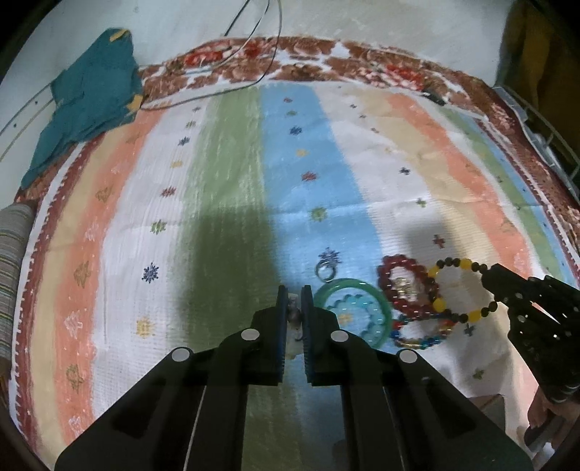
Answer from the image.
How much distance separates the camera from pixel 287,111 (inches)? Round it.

15 in

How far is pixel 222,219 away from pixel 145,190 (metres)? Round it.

0.14 m

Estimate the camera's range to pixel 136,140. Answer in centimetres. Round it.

33 cm

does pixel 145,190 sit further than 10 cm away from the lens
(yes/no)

Yes

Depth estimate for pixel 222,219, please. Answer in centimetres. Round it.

24 cm

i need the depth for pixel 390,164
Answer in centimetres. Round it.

30 cm

